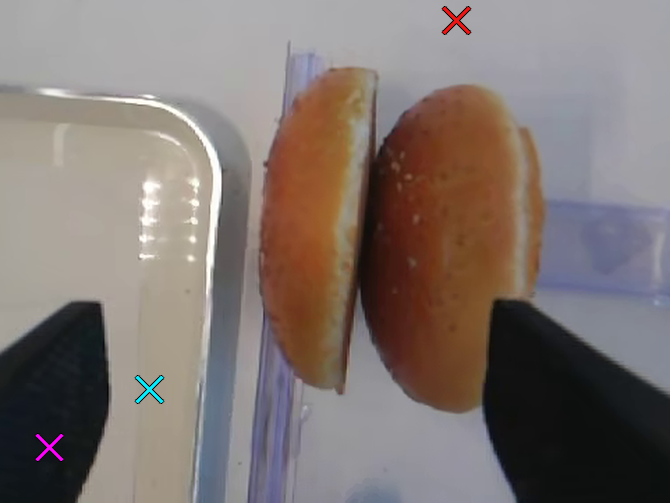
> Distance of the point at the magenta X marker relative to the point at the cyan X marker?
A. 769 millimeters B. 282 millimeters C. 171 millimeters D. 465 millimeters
C
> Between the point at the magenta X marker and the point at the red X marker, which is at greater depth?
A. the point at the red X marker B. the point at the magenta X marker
A
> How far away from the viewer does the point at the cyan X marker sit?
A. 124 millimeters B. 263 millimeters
B
